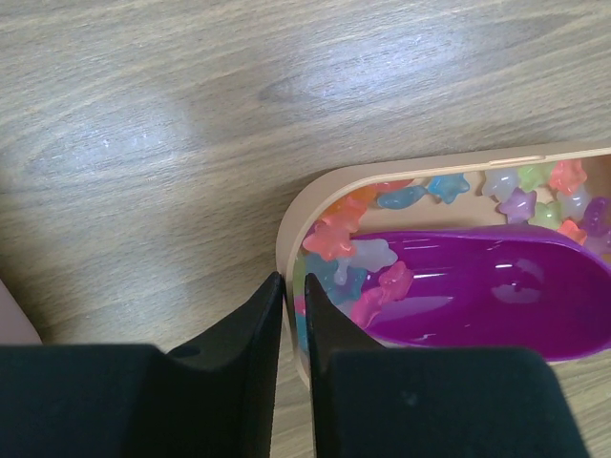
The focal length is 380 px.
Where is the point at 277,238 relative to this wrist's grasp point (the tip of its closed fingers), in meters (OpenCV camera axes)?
(-0.008, -0.017, 0.022)

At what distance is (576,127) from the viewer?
0.20 meters

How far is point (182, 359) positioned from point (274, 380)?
0.190 feet

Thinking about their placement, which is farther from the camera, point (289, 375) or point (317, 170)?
point (289, 375)

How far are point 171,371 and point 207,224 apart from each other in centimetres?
13.2

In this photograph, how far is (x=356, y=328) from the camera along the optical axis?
0.09 m

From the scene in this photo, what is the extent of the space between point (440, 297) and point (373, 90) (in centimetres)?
10.1

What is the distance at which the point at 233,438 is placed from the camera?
0.214 ft

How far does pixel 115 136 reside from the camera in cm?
14.9

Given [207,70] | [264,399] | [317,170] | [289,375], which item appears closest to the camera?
[264,399]

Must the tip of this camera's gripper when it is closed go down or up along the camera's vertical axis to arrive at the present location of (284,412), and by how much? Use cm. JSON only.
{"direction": "down", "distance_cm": 8.1}

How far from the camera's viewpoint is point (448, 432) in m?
0.03

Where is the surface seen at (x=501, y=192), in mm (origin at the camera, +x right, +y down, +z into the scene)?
(95, -20, 182)

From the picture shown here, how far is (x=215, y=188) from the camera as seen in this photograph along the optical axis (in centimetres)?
16.4

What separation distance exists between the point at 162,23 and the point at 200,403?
145 mm

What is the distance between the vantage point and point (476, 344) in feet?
0.54

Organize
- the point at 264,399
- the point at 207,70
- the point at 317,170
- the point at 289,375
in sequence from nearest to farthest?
the point at 264,399 → the point at 207,70 → the point at 317,170 → the point at 289,375

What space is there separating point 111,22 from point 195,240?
0.09 meters

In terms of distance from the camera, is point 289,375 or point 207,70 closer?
point 207,70

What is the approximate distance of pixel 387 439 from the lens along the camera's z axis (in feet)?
0.09

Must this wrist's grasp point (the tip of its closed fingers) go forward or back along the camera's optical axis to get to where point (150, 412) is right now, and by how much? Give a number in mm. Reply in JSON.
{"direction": "back", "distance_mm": 112}

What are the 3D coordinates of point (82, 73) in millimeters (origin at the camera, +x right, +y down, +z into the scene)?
(-86, -61, 141)

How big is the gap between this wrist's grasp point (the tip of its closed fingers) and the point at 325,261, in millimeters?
23

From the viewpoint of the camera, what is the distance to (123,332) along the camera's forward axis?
0.566ft

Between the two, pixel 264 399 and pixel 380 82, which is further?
pixel 380 82

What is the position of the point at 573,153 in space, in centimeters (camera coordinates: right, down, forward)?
(11.3, -3.4, 15.8)
